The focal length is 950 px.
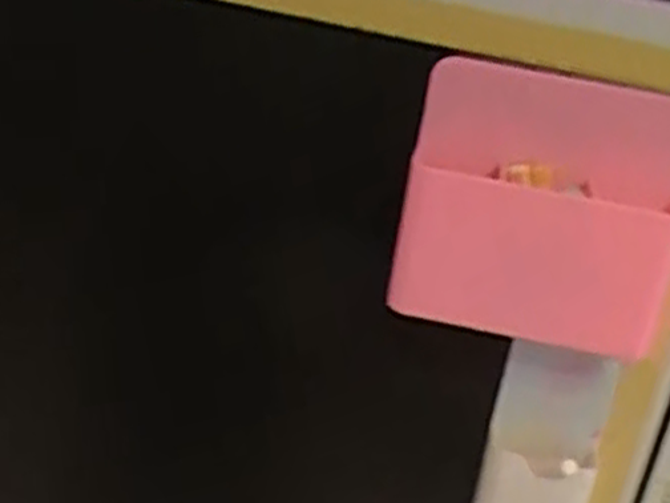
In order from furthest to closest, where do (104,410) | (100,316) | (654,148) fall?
(104,410) > (100,316) > (654,148)

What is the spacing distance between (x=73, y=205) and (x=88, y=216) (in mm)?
22

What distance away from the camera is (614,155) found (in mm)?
431

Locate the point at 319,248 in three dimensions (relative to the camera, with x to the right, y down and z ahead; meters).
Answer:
(-0.008, -0.002, 0.529)

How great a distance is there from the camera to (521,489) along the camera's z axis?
0.49 metres

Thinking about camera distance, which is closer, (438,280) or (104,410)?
(438,280)

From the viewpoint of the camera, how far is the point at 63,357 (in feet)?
1.78

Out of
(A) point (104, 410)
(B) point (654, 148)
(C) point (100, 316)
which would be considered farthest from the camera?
(A) point (104, 410)

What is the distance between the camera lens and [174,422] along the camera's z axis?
61.2 centimetres

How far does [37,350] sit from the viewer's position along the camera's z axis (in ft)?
1.76

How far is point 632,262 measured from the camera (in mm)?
423

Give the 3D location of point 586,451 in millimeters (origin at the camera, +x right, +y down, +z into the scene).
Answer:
(131, 104, 494)

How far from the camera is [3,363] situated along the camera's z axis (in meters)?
0.56

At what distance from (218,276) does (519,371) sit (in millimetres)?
163

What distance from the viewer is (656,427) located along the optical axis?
19.22 inches

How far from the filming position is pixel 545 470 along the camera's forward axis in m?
0.47

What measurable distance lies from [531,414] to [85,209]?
0.25 m

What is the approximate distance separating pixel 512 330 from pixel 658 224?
3.21 inches

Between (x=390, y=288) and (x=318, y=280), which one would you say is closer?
(x=390, y=288)

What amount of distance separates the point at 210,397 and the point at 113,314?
126 millimetres

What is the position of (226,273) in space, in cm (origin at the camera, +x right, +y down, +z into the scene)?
(-5.7, 1.2, 50.5)

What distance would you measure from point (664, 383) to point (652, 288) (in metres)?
0.07

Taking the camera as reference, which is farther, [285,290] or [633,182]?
[285,290]
